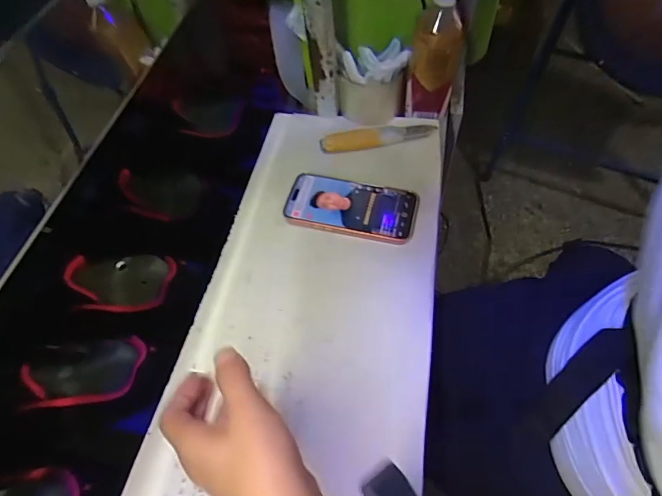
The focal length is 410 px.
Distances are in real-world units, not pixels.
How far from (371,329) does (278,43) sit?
0.47m

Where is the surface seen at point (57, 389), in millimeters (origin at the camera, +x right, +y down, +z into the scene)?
(-285, 147, 429)

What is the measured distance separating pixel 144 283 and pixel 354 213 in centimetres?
27.2

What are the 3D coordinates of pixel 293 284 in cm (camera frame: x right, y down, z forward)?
(-4.5, 4.4, 49.3)

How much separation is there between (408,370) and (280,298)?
0.542 feet

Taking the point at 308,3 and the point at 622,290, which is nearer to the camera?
the point at 622,290

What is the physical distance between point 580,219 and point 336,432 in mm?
1502

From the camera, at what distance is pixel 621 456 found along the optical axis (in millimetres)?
351

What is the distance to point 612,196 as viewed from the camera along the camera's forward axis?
5.326ft

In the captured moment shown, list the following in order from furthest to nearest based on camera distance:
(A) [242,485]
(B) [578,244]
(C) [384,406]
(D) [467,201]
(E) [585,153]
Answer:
(E) [585,153]
(D) [467,201]
(B) [578,244]
(C) [384,406]
(A) [242,485]

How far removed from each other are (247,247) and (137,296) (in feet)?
0.47

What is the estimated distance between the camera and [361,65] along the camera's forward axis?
63.4cm

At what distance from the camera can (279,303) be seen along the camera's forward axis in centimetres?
47.9

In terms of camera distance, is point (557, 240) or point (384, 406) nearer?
point (384, 406)

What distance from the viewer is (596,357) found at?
370 millimetres

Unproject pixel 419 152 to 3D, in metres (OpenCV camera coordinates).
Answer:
(0.138, -0.149, 0.641)

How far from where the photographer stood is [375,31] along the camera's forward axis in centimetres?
68.6

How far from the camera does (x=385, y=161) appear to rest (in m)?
0.65

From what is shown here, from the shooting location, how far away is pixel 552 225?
61.00 inches

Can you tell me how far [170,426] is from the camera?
0.30 m

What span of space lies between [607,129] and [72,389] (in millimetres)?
2016

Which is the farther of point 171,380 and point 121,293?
point 121,293

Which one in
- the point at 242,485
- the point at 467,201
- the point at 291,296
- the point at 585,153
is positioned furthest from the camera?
the point at 585,153
